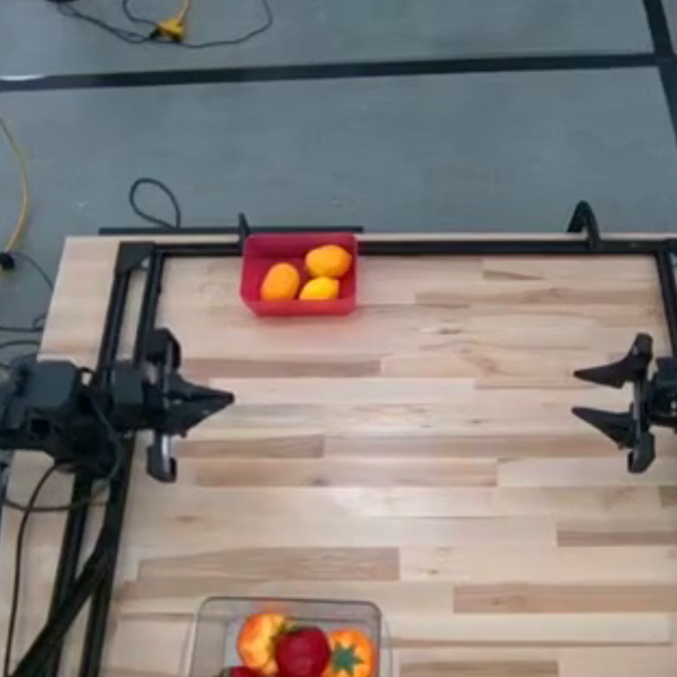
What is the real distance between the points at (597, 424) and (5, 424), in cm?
71.9
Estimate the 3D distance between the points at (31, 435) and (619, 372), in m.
0.732
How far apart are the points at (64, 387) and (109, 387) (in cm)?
7.9
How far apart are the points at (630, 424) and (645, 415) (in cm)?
4.3
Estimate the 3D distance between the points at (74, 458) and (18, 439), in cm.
9.3
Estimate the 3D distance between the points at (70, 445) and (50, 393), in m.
0.180
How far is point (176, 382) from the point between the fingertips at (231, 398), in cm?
6.7
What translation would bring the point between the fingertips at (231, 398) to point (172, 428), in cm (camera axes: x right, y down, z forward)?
-6.2, 3.4, -3.2
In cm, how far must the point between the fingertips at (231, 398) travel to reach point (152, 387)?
9.4
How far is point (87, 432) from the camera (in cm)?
82.8
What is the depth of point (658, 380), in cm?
82.4
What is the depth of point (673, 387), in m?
0.815
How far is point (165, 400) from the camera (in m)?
0.846
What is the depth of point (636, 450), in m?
0.825
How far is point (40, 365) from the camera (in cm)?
76.3
